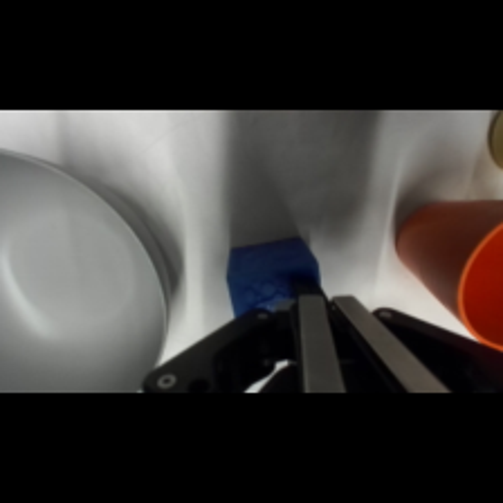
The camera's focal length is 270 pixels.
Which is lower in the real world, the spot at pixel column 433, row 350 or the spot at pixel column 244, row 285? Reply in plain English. The one that's lower is the spot at pixel column 244, row 285.
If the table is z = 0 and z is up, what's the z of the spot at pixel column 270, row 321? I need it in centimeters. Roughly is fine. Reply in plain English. Measured up from the table, the spot at pixel column 270, row 321 is at 11 centimeters.
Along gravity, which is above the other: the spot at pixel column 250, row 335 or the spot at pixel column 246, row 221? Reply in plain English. The one that's higher is the spot at pixel column 250, row 335.
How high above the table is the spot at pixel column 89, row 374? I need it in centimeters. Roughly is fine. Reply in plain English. Measured up from the table, the spot at pixel column 89, row 374 is at 3 centimeters.
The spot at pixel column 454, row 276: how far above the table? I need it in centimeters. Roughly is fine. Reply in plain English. Measured up from the table, the spot at pixel column 454, row 276 is at 7 centimeters.
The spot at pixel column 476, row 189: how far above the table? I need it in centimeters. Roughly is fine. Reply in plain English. The spot at pixel column 476, row 189 is 0 centimeters above the table.
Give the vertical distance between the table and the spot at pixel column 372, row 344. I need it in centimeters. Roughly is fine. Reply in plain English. The spot at pixel column 372, row 344 is 13 centimeters above the table.
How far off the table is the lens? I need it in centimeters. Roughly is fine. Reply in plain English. The camera is 20 centimeters above the table.
